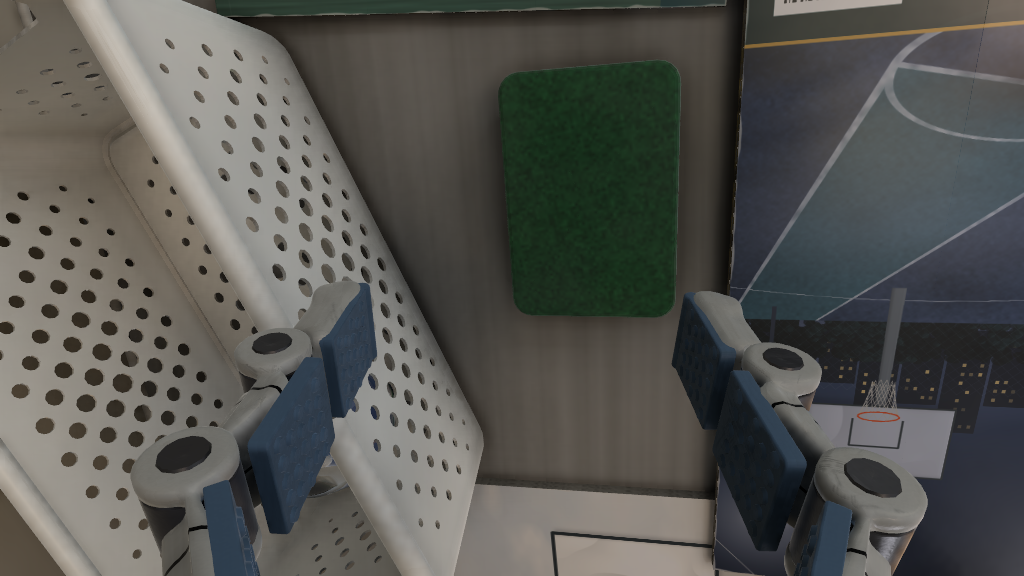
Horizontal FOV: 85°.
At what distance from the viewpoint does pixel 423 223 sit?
10.31 inches

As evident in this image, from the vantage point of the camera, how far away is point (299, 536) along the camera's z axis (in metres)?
0.30

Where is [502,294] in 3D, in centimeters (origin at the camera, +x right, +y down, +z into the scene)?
(-0.5, 0.3, 26.5)

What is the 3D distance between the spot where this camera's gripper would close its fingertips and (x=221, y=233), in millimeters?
92

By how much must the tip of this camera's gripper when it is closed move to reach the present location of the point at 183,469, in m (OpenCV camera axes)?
(-0.053, 0.013, -0.055)

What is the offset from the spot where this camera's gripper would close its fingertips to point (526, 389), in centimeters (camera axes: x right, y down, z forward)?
(0.4, 3.6, 14.0)

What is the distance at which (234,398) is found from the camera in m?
0.31

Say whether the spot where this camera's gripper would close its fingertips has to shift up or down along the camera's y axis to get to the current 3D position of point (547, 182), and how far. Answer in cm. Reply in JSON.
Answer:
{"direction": "up", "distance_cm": 5.4}

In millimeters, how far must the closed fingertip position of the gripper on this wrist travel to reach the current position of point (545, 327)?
127

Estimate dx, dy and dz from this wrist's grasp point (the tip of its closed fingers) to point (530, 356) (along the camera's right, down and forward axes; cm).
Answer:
(0.6, 1.9, 13.3)

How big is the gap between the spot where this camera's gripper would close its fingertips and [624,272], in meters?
0.09

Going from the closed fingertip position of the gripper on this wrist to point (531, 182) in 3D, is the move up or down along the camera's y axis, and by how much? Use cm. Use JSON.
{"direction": "up", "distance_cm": 5.5}

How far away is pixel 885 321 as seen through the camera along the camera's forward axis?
218mm

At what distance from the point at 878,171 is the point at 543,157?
0.12 metres

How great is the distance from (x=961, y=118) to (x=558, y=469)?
22.4 cm

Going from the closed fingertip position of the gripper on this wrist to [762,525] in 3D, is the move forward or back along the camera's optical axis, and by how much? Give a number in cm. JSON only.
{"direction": "back", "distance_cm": 4.1}

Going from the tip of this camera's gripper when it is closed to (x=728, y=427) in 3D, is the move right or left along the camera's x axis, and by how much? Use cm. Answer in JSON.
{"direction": "right", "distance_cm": 4.0}

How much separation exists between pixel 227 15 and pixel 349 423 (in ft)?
0.60

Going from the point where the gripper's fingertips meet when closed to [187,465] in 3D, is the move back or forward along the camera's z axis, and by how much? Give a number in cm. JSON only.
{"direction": "back", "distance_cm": 5.4}

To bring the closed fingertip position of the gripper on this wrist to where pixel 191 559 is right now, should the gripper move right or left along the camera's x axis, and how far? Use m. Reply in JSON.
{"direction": "left", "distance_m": 0.045}
